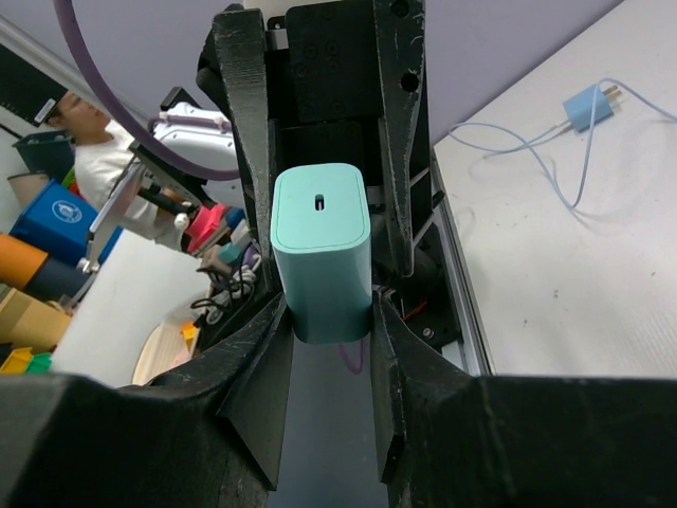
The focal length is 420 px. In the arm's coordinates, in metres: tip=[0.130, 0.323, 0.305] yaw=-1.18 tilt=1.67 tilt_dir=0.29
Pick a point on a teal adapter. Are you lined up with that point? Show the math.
Teal adapter: at (321, 227)
Where the gripper would land if lowered straight down: (638, 506)
Offset right in the picture ≈ 0.029 m, after correcting for the viewing angle (in raw pixels, the point is left of the landing spot)
Offset up in the picture ≈ -0.010 m, after correcting for the viewing angle (in raw pixels, the point is above the landing spot)
Picture right, in the arm's axes = (cos(yaw), sin(yaw)) = (cos(-1.18), sin(-1.18)) = (0.381, -0.925)
Picture up, in the arm's axes = (-sin(yaw), cos(yaw)) = (0.925, 0.381)
Move = offset right · picture right + offset up · picture up = 0.029 · (0.381, -0.925) + (-0.010) · (0.925, 0.381) = (0.002, -0.031) m
Goal = tip + move = (0.130, 0.323) + (0.002, -0.031) = (0.132, 0.292) m
Distance to move = √(0.002² + (-0.031)²) = 0.031 m
Lined up (within 0.02 m)? 0.031 ≥ 0.02, so no
